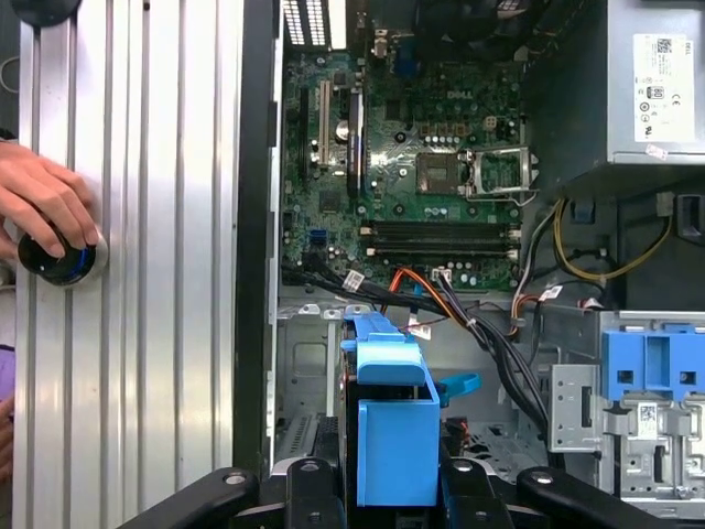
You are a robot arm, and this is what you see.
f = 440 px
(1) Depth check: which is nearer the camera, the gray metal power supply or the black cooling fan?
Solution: gray metal power supply
